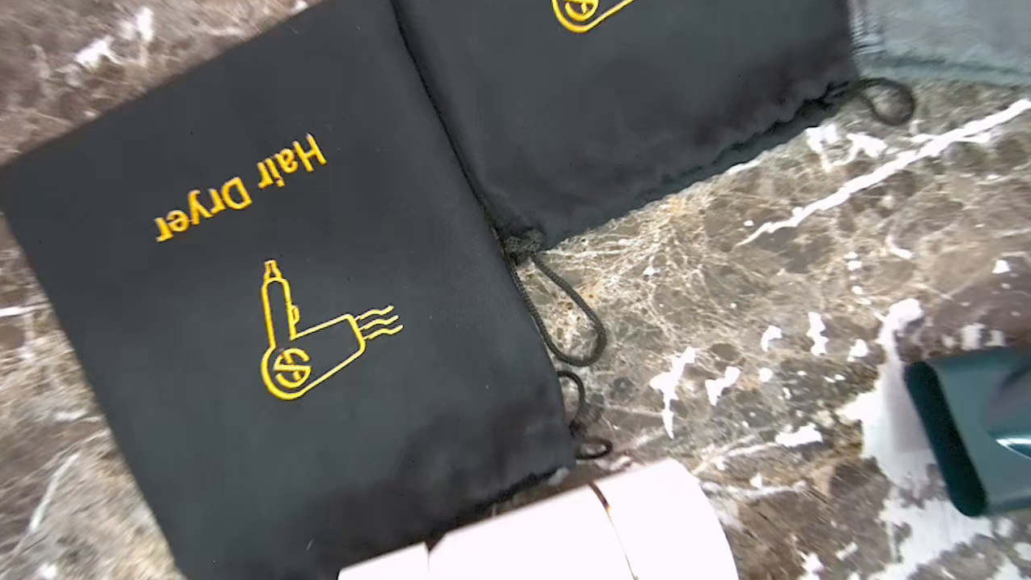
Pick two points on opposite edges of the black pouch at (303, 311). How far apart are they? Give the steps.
Physical span ~ 20.6 cm
Opposite edges: (105, 411), (485, 221)
Apparent span = sqrt((485 - 105)**2 + (411 - 221)**2) = 425 px
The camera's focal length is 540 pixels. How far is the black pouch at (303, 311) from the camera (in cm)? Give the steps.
Distance from the camera = focal length * physical span / apparent span = 540 * 20.6 / 425 = 26.2 cm
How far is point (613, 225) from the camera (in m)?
0.28
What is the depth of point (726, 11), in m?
0.27
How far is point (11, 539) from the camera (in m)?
0.27
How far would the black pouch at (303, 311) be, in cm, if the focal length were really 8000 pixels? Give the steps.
Distance from the camera = focal length * physical span / apparent span = 8000 * 20.6 / 425 = 387.8 cm
